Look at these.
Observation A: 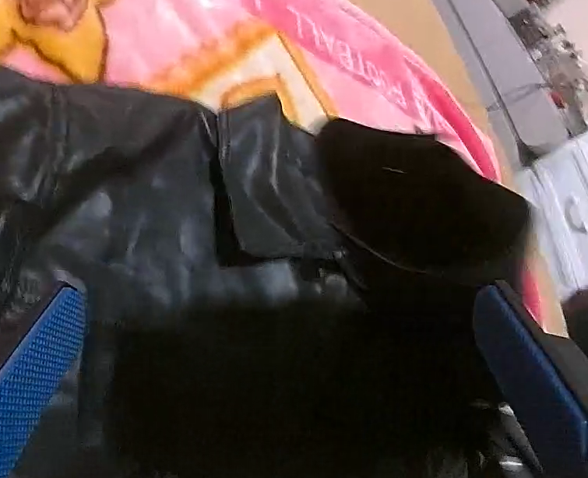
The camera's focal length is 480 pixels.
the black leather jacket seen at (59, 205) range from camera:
224 mm.
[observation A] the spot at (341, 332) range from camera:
368 mm.
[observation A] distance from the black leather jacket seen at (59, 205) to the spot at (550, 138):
1782 mm.
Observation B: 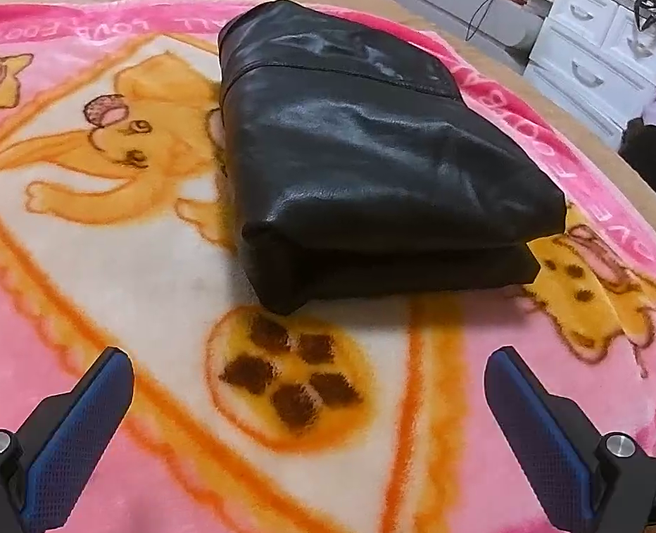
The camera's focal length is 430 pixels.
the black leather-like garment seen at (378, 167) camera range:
235 mm.
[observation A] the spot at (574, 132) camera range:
1588 mm.
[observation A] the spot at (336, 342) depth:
360 mm.
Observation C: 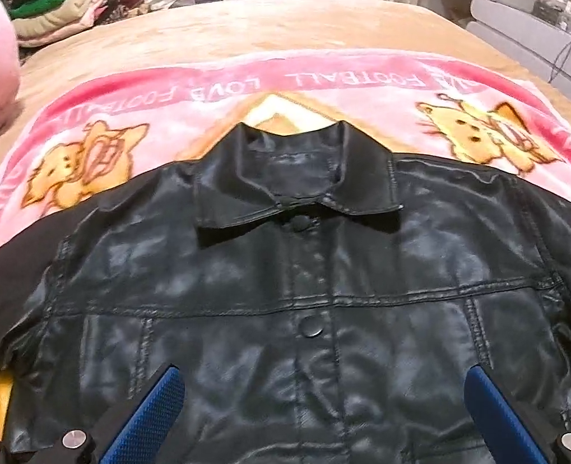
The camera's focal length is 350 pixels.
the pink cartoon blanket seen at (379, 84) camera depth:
521 mm.
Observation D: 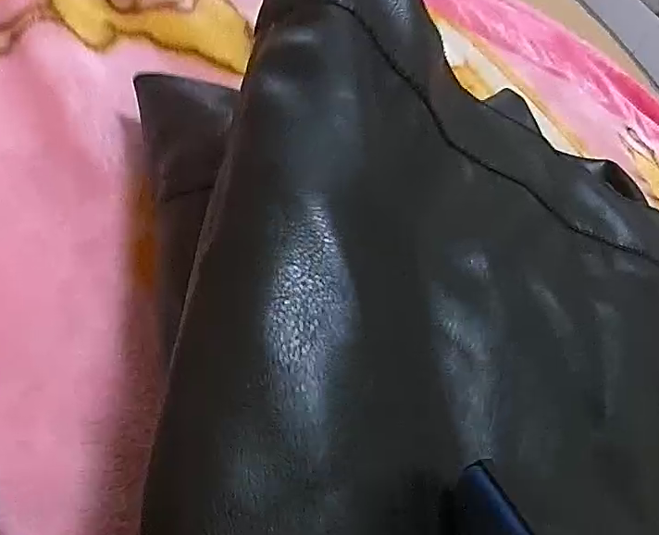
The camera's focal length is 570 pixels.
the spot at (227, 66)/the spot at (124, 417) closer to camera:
The spot at (124, 417).
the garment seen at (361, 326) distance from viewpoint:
120 mm.
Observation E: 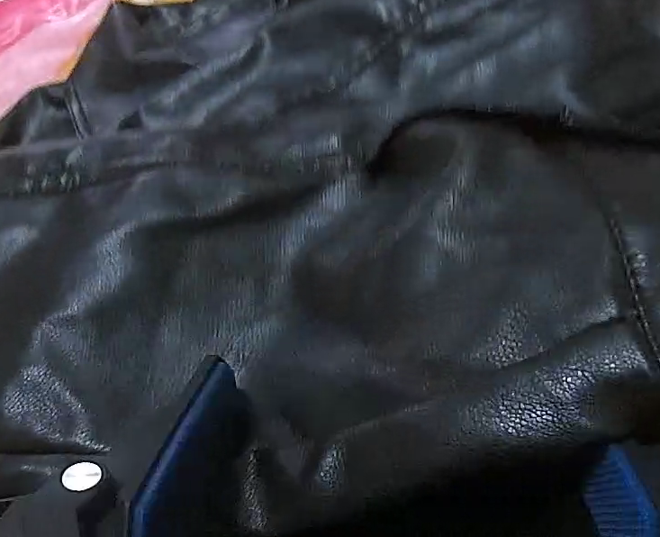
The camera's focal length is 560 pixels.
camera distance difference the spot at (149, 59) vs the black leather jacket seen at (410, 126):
96 mm.
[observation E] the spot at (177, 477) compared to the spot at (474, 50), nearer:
The spot at (177, 477).
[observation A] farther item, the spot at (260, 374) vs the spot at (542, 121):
The spot at (542, 121).
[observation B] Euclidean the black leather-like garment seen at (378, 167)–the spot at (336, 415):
134 mm.
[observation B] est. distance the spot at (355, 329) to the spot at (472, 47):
913 mm.
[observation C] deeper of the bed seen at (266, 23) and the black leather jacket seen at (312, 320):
The bed.
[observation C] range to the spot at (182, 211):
308 mm.
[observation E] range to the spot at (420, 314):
146 mm.
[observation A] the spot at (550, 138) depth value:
1597 mm.
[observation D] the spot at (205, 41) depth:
255 mm.
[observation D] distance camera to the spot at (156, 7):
254 mm.
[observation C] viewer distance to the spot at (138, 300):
250 mm.
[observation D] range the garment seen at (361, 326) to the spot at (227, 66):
175 mm.
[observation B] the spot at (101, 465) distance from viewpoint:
156 mm.
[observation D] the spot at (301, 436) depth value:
101 mm.
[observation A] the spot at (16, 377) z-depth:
81 mm.
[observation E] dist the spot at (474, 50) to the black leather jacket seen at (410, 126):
52 mm.
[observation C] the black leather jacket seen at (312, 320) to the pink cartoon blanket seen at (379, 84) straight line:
442 mm.
